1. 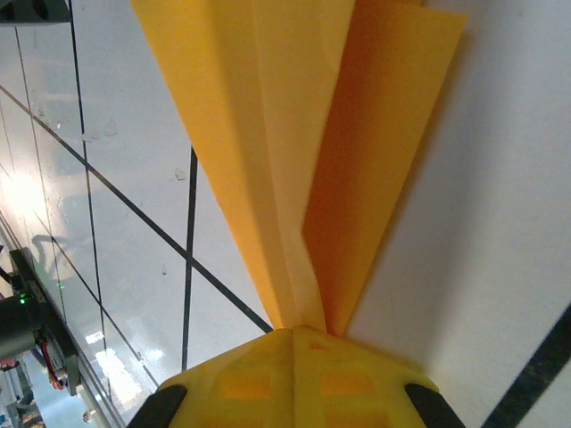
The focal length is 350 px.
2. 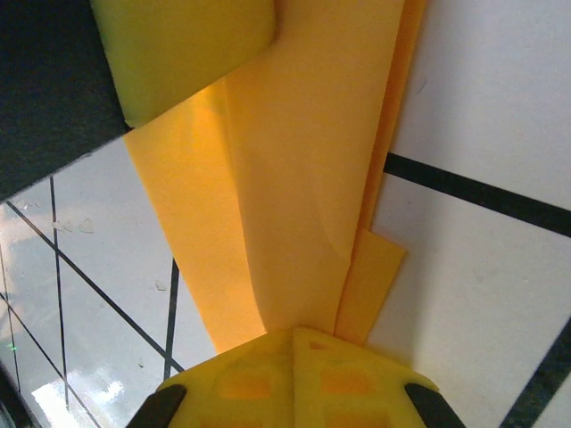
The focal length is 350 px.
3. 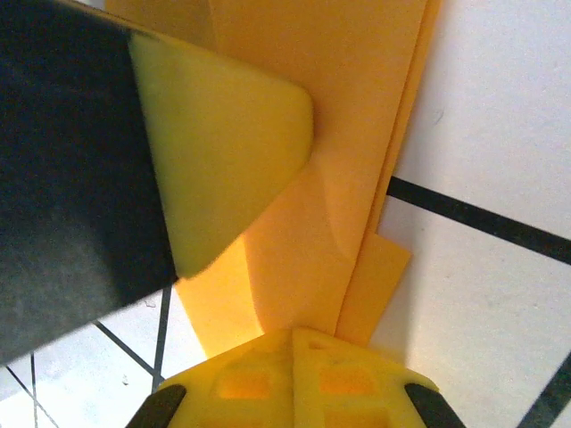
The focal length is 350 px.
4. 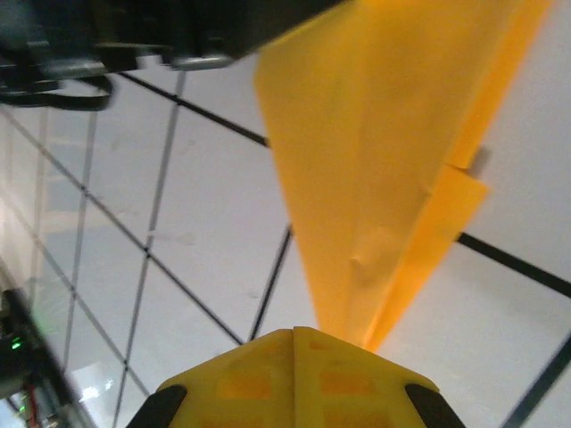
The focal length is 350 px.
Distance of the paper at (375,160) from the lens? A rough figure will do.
13 cm
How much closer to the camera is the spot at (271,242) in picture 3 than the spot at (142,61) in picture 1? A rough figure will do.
3 cm
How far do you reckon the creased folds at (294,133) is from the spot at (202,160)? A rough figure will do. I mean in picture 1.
4 cm
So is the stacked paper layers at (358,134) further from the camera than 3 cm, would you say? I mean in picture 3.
yep
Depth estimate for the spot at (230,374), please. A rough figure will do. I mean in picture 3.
7 cm
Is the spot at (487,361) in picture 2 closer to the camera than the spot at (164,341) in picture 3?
yep
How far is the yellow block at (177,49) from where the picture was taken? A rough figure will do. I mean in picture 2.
6 cm
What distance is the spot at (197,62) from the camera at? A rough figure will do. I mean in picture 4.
9 cm
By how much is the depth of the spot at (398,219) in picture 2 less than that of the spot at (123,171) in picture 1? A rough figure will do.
8 cm
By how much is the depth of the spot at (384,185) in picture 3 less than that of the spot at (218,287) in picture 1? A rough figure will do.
5 cm
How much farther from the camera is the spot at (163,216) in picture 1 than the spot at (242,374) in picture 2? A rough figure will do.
7 cm
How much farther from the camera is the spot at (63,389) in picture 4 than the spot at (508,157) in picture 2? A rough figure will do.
30 cm
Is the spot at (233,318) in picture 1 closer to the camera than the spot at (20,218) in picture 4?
yep
